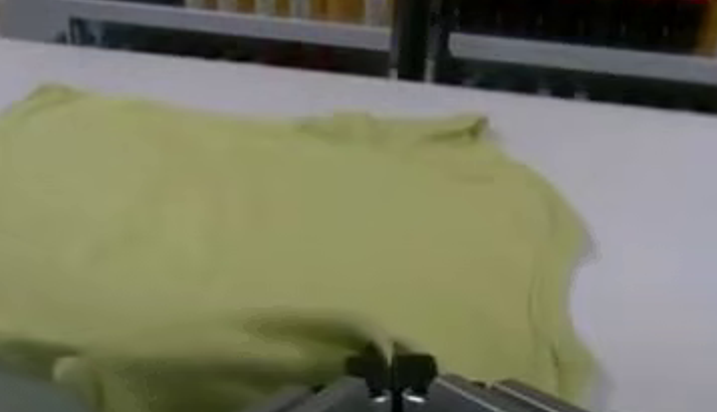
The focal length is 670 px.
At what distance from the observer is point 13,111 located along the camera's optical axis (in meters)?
0.64

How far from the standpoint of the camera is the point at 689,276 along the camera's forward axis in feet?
1.47

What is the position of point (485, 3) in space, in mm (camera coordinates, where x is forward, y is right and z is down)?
(1201, 229, -365)

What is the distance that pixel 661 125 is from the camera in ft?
2.23

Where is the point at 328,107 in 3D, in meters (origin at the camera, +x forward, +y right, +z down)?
(0.688, -0.030, -0.101)

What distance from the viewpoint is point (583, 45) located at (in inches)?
46.11

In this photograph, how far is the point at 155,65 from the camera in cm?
78.1

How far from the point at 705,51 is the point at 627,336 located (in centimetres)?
94.5

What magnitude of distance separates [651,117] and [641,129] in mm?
40

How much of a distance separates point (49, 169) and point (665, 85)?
1.23 m

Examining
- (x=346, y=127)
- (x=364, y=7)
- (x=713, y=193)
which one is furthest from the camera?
(x=364, y=7)

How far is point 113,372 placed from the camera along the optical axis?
281 millimetres

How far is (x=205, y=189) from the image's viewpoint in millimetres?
526

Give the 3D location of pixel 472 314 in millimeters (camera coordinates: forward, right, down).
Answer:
(397, 69, 65)

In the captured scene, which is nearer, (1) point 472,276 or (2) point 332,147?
(1) point 472,276

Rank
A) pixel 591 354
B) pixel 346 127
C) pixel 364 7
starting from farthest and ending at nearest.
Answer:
1. pixel 364 7
2. pixel 346 127
3. pixel 591 354

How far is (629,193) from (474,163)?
131mm

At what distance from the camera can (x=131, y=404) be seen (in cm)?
28.4

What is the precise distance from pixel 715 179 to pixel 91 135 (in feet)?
1.83

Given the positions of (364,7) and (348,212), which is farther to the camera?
(364,7)

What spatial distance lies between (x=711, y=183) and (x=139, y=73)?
59.9 centimetres

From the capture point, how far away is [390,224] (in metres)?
0.49

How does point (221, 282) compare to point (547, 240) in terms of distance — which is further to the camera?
point (547, 240)
